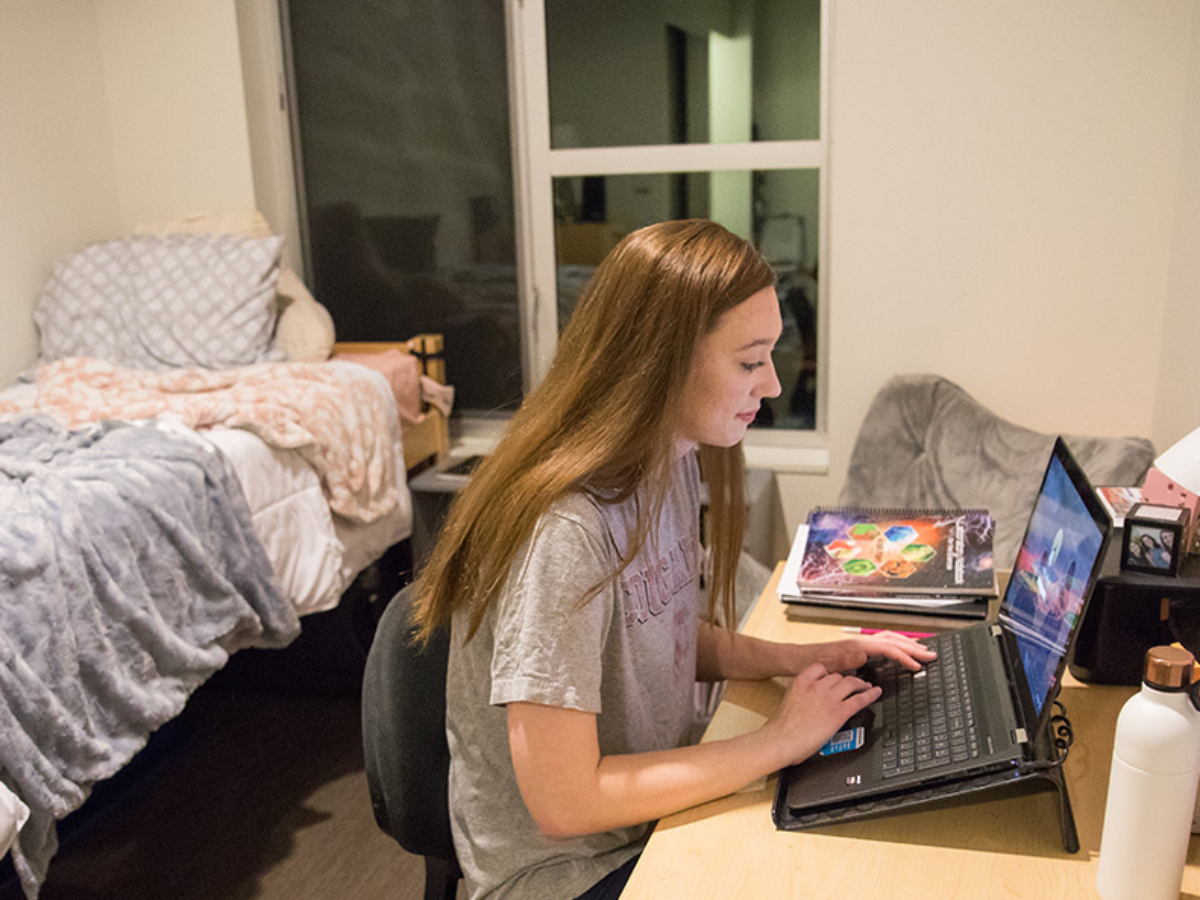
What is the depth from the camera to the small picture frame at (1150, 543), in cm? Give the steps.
Opposite edges: (1159, 504), (1150, 573)
True size parallel to the image plane ≈ 7.6 cm
Apparent size = √((1159 - 1150)² + (573 - 504)²) = 70 px
Focal length ≈ 1130 px
Depth = focal length · true size / apparent size = 1130 · 7.6 / 70 = 122.7 cm
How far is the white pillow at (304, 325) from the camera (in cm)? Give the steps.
Opposite edges: (305, 295), (305, 362)
True size parallel to the image plane ≈ 18.7 cm
Apparent size = 362 - 295 = 67 px
Depth = focal length · true size / apparent size = 1130 · 18.7 / 67 = 315.4 cm
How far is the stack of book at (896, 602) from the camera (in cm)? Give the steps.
Opposite edges: (794, 537), (985, 617)
True size parallel to the image plane ≈ 27.3 cm
Apparent size = √((985 - 794)² + (617 - 537)²) = 207 px
Depth = focal length · true size / apparent size = 1130 · 27.3 / 207 = 149.0 cm
